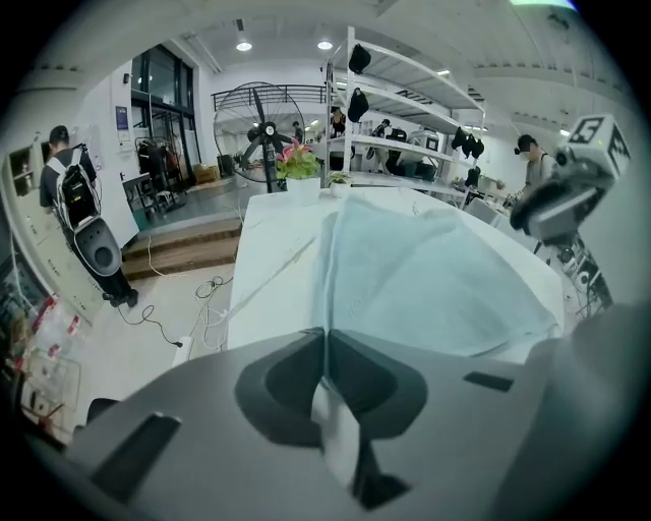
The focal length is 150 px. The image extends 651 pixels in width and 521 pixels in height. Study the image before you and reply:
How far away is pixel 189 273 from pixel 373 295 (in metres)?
1.702

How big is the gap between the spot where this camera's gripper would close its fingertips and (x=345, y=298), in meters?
0.042

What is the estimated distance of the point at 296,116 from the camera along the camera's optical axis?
1.008m

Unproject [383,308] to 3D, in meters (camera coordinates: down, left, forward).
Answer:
(0.052, -0.058, 0.143)

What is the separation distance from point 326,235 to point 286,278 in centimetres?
10.5

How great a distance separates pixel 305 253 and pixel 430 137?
2.114m

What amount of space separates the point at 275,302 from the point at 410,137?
2235mm

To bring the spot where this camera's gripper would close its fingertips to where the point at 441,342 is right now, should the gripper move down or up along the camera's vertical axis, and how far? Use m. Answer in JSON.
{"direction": "down", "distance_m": 0.029}

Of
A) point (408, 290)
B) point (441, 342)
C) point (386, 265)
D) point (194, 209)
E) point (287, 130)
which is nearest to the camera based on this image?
point (441, 342)

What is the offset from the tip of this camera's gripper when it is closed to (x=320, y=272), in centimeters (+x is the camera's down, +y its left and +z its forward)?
(-3.6, 1.3, 6.6)

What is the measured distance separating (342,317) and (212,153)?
6973 millimetres

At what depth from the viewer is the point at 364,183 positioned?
1.324 meters

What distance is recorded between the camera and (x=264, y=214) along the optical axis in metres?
0.327

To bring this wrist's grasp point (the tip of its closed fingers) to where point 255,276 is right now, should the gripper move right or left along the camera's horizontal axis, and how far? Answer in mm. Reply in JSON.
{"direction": "left", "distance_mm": 90}

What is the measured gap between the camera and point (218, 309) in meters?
0.927

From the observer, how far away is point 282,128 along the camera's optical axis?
3.250ft

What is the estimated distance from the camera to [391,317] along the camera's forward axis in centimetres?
13.7

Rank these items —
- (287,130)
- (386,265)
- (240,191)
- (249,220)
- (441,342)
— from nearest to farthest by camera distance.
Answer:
(441,342) → (386,265) → (249,220) → (287,130) → (240,191)

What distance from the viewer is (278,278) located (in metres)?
0.171

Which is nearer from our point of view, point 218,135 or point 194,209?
point 218,135

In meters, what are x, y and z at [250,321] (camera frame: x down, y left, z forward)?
(0.058, 0.067, 0.125)

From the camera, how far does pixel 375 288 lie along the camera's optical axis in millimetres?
157

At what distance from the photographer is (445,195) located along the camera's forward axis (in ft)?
6.948

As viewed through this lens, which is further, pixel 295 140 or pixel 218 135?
pixel 218 135

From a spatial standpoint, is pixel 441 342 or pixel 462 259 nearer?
pixel 441 342

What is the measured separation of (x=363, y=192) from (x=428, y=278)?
0.419m

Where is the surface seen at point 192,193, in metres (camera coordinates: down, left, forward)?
(-1.474, 3.094, 2.791)
